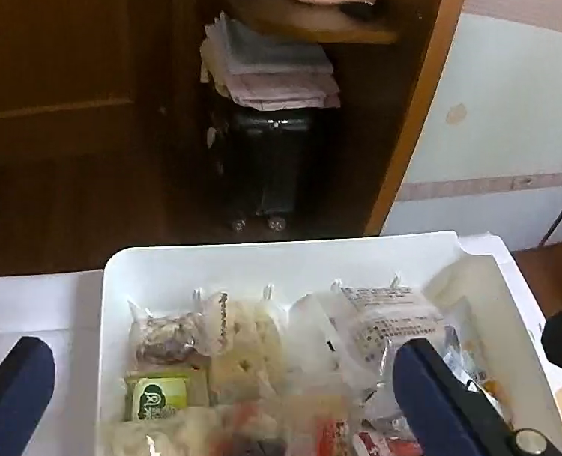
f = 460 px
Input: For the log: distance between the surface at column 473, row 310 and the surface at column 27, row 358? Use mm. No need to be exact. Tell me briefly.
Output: Around 373 millimeters, point to point.
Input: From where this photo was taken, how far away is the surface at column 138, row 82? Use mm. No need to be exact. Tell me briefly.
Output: About 1317 millimeters.
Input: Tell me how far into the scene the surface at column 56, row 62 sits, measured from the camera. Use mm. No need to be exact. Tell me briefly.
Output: Somewhere near 1178 millimeters.
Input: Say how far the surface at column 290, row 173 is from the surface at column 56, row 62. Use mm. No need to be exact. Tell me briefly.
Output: Estimated: 761 millimeters.
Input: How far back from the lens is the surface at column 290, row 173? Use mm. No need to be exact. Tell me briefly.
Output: 1199 millimeters from the camera.
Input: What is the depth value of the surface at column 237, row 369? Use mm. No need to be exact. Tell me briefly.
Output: Looks like 312 millimeters.
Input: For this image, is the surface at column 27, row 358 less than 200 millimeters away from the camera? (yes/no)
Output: Yes
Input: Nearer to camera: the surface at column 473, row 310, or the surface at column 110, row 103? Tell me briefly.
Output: The surface at column 473, row 310, by the look of it.
